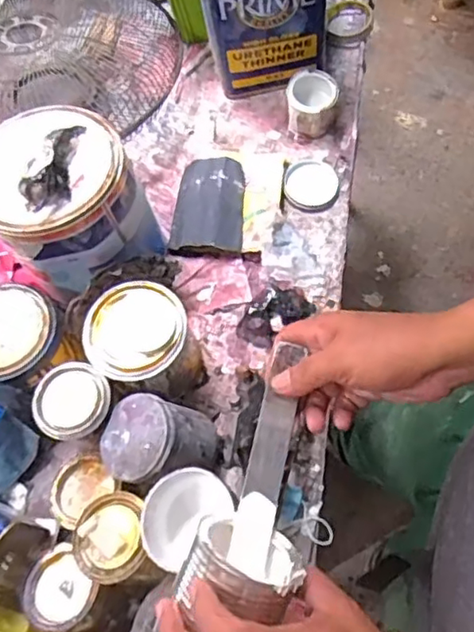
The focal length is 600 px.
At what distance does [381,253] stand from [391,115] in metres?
0.46

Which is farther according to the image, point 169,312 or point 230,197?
point 230,197

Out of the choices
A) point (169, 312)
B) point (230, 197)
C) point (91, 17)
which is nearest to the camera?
point (169, 312)

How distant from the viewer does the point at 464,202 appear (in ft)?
5.21

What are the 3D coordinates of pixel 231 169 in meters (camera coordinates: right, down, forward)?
(-0.005, -0.208, 0.828)

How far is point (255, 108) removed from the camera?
2.967 feet

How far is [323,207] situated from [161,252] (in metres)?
0.23

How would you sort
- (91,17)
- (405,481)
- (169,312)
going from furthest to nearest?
(91,17) → (405,481) → (169,312)

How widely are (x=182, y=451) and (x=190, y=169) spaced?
0.40m

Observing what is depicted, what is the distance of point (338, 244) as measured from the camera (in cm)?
80.4

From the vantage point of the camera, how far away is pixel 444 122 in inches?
65.94

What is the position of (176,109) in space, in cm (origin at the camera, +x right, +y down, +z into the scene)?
(-9.1, -32.3, 91.0)

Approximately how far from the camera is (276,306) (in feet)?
2.54

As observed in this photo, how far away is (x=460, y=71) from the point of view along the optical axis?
68.53 inches

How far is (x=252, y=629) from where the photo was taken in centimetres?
35.9

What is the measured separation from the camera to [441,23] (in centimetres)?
181.2

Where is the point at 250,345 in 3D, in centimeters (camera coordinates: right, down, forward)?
(2.0, 3.1, 77.0)

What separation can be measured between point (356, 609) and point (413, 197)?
1368 mm

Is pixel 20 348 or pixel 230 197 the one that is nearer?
pixel 20 348

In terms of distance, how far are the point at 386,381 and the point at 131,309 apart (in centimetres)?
32.6

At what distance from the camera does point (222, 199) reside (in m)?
0.81

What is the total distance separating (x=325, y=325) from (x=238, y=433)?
24.6cm
